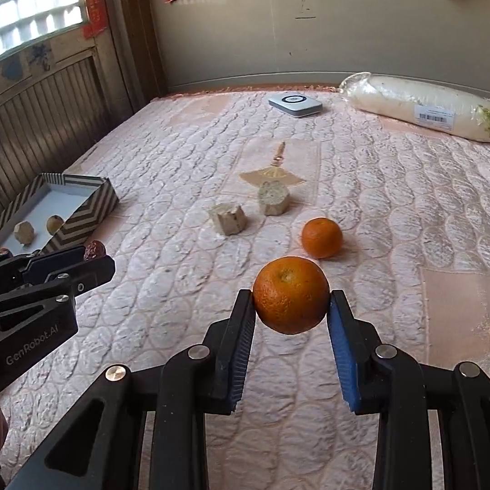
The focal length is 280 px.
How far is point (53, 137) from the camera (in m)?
0.454
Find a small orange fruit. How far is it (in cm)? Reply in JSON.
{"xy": [322, 238], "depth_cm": 20.5}
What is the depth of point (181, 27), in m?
0.632
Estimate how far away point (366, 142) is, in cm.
34.7
